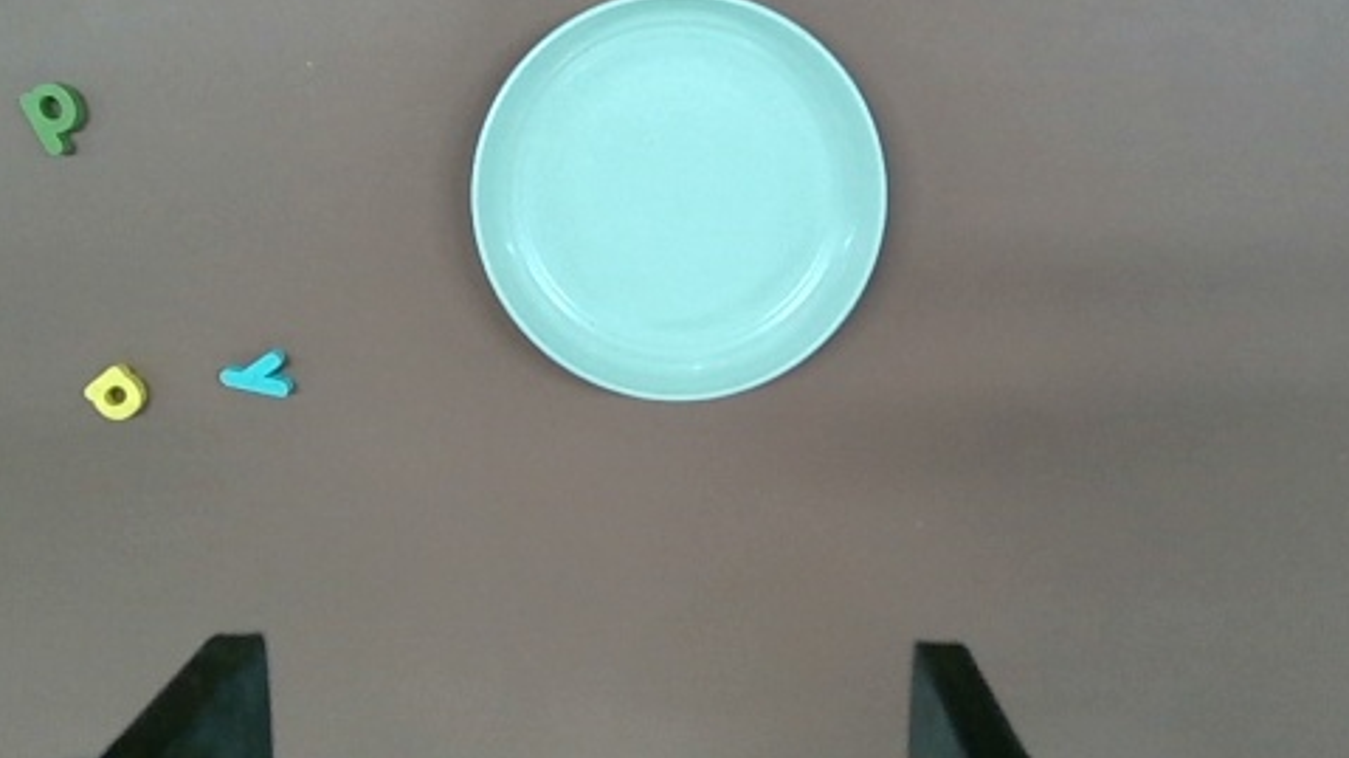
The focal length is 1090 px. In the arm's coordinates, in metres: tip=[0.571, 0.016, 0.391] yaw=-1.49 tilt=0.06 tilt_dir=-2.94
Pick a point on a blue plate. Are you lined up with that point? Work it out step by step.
Blue plate: at (680, 193)
Spot straight below the gripper: (636, 249)
Gap right in the image ≈ 0.022 m
Gap up in the image ≈ 0.028 m
Image right, in the arm's axes = (cos(yaw), sin(yaw)) = (cos(-1.49), sin(-1.49)) = (0.081, -0.997)
Image up, in the arm's axes = (-sin(yaw), cos(yaw)) = (0.997, 0.081)
Move = gap right × image right + gap up × image up = 0.022 × (0.081, -0.997) + 0.028 × (0.997, 0.081) = (0.030, -0.020) m
Target = tip + move = (0.571, 0.016) + (0.030, -0.020) = (0.601, -0.004) m
Distance to move = √(0.030² + (-0.020)²) = 0.036 m
Lined up (within 0.02 m)? 0.036 ≥ 0.02, so no
